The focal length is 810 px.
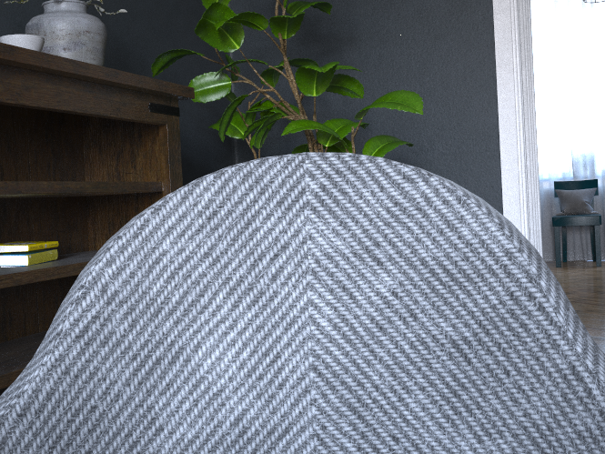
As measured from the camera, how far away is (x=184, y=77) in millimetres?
3736

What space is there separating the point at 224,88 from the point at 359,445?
242cm

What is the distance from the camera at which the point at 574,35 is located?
7900mm

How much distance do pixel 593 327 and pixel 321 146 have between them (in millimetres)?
2195

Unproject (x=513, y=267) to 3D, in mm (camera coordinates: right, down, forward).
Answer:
(187, 36, 717)

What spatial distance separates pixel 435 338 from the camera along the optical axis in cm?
76

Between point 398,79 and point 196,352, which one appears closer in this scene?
point 196,352

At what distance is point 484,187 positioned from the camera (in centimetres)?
380

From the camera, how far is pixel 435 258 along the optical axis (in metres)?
0.77

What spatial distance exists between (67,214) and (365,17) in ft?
6.18

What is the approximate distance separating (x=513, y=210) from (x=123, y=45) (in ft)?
6.17

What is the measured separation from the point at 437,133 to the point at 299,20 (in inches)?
47.1

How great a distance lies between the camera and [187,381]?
0.78m

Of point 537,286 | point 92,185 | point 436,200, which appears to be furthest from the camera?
point 92,185

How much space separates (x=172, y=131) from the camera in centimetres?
275

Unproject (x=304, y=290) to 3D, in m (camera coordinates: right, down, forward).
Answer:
(0.00, 0.06, 0.81)

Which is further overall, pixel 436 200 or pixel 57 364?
pixel 436 200

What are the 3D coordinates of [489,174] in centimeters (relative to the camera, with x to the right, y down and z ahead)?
(88, -25, 378)

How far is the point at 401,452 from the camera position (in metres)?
0.78

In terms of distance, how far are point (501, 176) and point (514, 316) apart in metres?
3.12

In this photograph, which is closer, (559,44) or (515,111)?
(515,111)

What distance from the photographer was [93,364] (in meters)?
0.74

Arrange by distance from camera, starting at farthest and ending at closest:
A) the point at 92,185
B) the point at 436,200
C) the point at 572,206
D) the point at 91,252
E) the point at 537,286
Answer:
the point at 572,206, the point at 91,252, the point at 92,185, the point at 436,200, the point at 537,286
